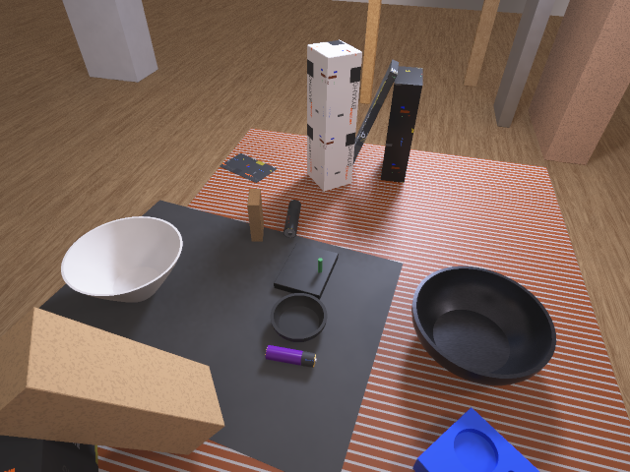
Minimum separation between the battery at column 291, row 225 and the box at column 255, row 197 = 1.1 inches
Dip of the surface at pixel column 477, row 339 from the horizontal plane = 0°
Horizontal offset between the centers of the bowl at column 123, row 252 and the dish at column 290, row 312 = 7.9 inches
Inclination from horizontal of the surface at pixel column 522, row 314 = 59°
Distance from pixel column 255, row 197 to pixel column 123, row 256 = 6.9 inches
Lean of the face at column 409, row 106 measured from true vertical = 0°
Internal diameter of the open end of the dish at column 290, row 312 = 2.2 inches
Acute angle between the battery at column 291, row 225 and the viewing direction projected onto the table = 3°
